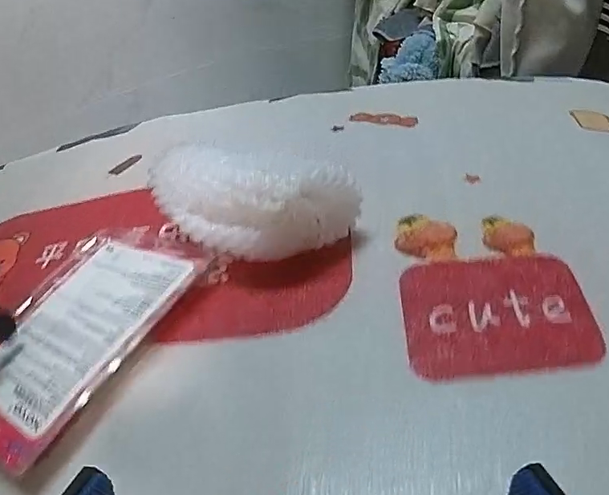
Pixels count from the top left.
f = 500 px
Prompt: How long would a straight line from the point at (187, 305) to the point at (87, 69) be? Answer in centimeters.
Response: 102.0 centimeters

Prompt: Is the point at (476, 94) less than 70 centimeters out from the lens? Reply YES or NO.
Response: YES

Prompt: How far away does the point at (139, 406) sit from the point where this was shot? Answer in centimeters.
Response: 21.2 centimeters

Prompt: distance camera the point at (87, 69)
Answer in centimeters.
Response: 104.8 centimeters

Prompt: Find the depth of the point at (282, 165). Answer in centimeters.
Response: 25.3 centimeters

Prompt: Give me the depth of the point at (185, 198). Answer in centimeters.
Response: 27.3 centimeters

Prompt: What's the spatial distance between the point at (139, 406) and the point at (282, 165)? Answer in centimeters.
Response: 13.8 centimeters

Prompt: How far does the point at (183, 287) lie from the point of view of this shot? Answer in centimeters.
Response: 25.3 centimeters

